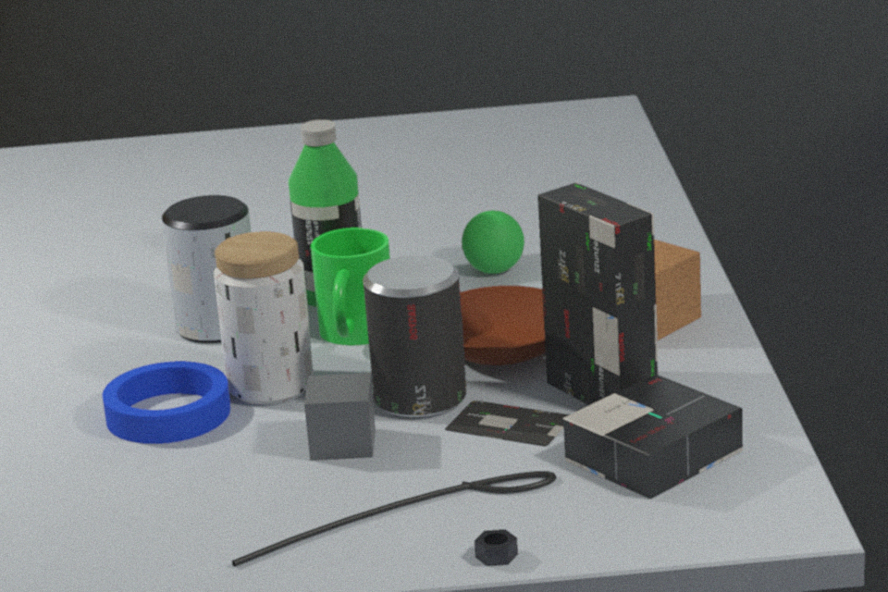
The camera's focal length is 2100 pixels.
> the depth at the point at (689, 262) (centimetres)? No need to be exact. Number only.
174
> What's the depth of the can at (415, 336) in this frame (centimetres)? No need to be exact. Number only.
160
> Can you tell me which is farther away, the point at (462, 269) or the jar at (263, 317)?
point at (462, 269)
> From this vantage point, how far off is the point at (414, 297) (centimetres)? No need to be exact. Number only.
159
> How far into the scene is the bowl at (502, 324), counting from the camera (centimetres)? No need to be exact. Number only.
177
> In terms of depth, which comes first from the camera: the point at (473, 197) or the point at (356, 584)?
point at (356, 584)
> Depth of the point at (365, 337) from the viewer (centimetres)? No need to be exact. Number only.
176
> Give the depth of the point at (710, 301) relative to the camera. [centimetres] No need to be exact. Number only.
180
